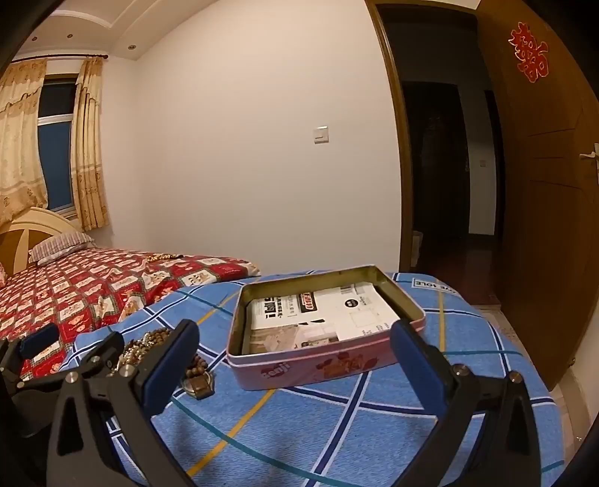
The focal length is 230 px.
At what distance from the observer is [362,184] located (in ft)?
3.855

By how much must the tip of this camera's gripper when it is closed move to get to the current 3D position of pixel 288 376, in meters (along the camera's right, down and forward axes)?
(-0.005, 0.073, 0.059)

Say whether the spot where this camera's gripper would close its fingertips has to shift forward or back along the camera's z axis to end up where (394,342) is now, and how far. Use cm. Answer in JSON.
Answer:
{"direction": "back", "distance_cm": 3.1}

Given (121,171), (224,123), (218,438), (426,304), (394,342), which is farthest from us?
(121,171)

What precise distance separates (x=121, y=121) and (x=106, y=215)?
38.04 inches

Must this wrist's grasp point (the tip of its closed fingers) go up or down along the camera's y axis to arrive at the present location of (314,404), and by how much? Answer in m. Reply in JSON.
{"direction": "down", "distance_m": 0.092}

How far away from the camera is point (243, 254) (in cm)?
162.0

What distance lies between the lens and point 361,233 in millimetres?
1271

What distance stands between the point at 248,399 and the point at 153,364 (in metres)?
0.147

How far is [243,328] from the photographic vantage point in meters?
0.265

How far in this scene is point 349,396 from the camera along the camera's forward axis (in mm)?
172

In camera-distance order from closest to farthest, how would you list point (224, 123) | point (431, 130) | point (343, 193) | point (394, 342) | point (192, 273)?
1. point (394, 342)
2. point (192, 273)
3. point (343, 193)
4. point (224, 123)
5. point (431, 130)

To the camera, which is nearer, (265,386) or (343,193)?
(265,386)

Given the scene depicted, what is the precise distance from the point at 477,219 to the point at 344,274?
2.925m

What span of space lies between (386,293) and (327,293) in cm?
8.5

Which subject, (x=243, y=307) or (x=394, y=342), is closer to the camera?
(x=394, y=342)

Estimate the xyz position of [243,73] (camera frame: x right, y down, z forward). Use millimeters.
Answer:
(-330, -1233, 1159)

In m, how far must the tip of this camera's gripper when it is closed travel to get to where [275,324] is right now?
0.170

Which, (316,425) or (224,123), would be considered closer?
(316,425)

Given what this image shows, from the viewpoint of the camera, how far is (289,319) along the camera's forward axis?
29.7 cm

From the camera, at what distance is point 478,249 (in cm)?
213.7

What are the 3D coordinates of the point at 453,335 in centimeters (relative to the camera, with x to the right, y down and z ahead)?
(18.4, 9.0, 20.3)

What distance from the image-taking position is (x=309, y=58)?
3.261 feet

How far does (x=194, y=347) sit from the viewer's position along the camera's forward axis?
0.095 m

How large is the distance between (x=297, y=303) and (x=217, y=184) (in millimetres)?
1423

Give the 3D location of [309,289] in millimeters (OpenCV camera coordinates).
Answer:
(25, 49, 333)

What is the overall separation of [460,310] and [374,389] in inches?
6.66
